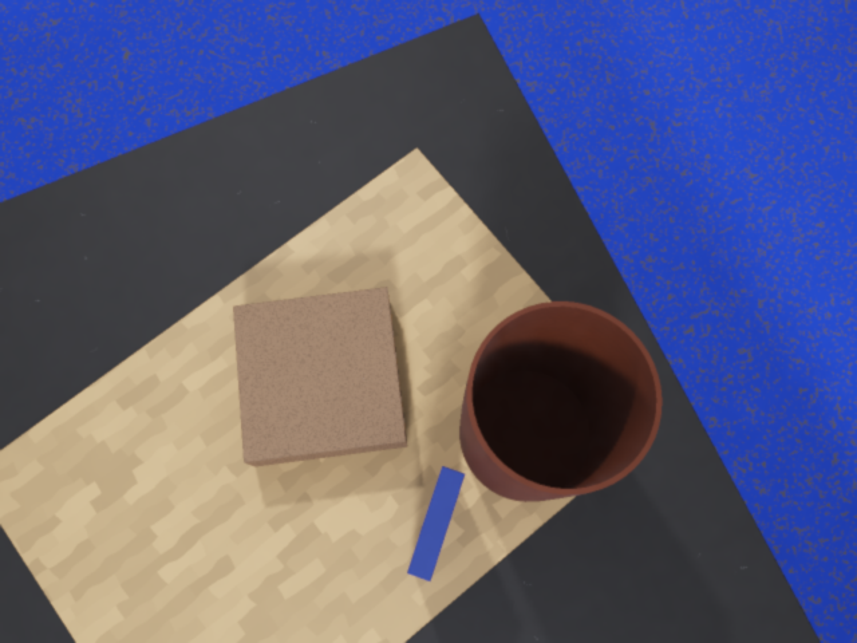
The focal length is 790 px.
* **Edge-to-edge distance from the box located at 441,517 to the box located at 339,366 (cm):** 4.3 cm
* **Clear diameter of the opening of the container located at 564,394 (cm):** 13.0 cm
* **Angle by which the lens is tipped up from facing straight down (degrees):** 15°
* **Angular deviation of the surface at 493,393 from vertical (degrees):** 90°
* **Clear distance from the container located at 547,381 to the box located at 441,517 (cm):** 1.5 cm
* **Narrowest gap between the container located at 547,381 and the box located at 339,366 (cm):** 5.0 cm
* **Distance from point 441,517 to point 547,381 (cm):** 22.8 cm
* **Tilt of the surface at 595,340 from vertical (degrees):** 0°
